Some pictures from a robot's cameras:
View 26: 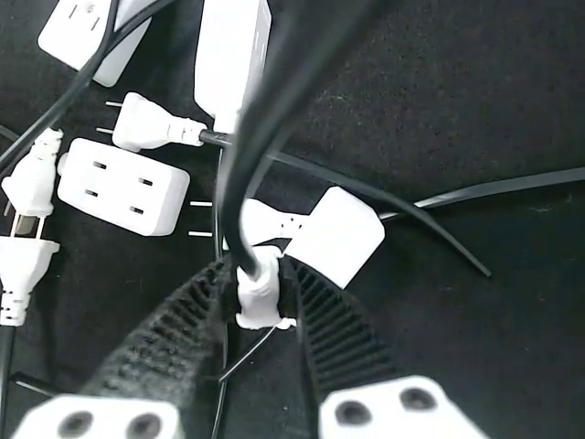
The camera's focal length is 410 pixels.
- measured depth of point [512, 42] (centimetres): 16.6
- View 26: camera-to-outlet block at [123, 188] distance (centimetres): 16.4
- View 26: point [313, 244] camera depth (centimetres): 15.9
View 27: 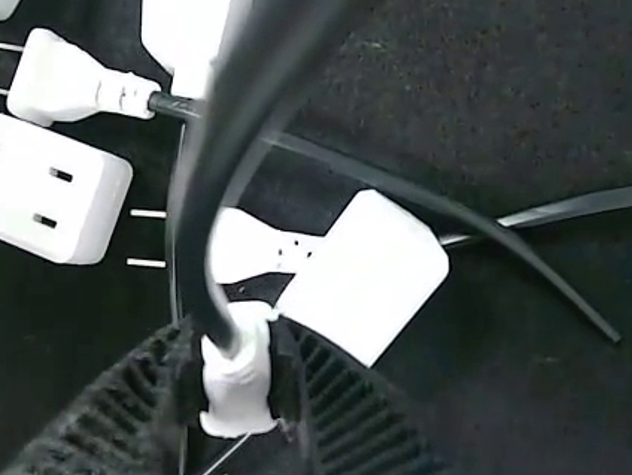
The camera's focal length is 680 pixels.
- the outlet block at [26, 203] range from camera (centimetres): 16.0
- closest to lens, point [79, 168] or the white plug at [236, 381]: white plug at [236, 381]
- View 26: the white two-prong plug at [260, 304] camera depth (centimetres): 12.2
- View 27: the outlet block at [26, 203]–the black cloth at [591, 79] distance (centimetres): 14.0
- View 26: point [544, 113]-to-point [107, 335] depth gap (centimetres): 2.5
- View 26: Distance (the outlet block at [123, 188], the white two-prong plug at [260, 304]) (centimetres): 8.0
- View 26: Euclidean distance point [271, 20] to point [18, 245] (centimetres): 14.6
